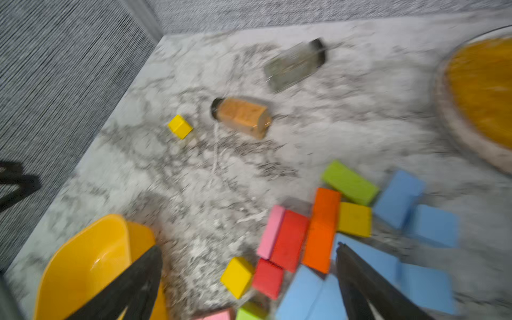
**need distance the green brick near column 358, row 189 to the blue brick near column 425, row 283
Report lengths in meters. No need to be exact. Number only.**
0.10

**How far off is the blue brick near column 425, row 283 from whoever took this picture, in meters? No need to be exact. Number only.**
0.17

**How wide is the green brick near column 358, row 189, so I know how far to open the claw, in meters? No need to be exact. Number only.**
0.03

